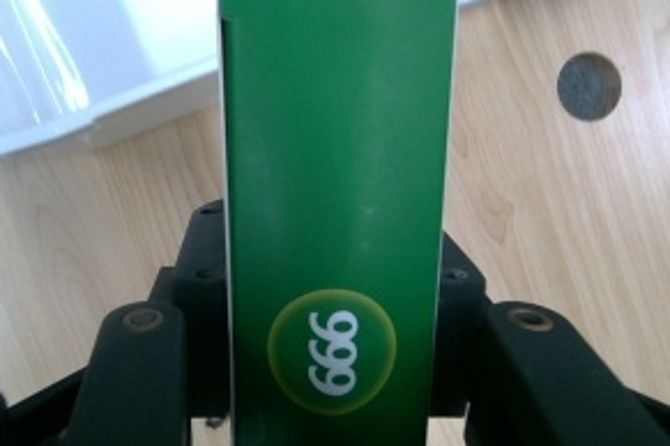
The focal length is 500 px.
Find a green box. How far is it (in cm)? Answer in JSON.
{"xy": [337, 35], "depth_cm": 6.2}
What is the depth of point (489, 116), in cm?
34.9
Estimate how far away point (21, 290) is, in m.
0.33
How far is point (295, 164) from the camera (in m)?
0.07
